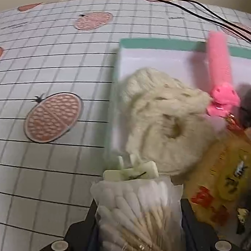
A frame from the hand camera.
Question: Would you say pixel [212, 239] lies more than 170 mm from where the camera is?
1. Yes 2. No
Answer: 2. No

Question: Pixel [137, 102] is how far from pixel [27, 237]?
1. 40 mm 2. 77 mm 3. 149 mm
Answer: 3. 149 mm

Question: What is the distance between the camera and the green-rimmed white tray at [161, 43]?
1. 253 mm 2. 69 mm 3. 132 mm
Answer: 1. 253 mm

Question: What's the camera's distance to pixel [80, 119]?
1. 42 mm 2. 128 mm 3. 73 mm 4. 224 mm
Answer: 4. 224 mm

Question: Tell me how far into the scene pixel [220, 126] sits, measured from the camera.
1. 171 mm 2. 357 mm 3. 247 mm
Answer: 1. 171 mm

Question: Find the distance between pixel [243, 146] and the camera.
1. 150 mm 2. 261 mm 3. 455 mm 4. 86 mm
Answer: 1. 150 mm

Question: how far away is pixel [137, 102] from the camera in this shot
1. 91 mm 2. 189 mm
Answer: 2. 189 mm

